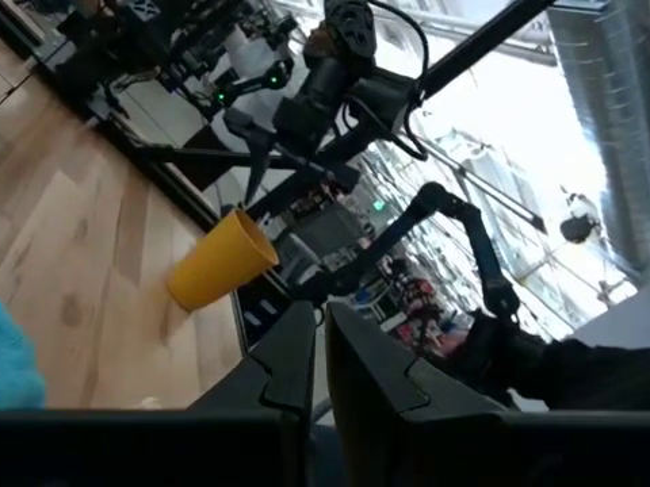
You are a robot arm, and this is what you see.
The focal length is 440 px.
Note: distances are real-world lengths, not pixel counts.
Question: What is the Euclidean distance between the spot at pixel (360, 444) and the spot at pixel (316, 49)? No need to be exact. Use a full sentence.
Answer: The vector from the spot at pixel (360, 444) to the spot at pixel (316, 49) has a length of 23 in.

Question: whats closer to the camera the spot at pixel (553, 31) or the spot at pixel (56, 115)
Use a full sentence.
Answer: Checking the spot at pixel (553, 31) against the spot at pixel (56, 115), the one with less depth is the spot at pixel (56, 115).

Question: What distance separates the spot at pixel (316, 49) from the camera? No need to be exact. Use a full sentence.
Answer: The distance from the camera to the spot at pixel (316, 49) is 23 in.

